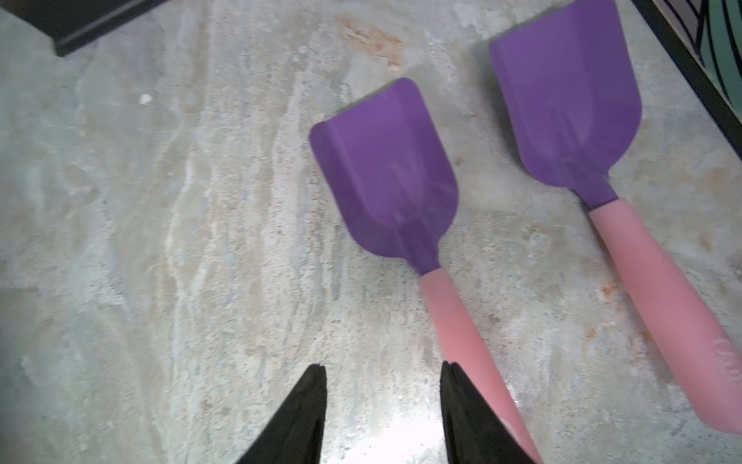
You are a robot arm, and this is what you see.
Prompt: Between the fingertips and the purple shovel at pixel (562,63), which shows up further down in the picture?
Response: the fingertips

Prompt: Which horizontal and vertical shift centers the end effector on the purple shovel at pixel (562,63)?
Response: right 10.1 cm, then up 10.1 cm

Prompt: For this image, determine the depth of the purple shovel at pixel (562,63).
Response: 14.3 cm

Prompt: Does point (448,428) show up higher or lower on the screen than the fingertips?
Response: lower

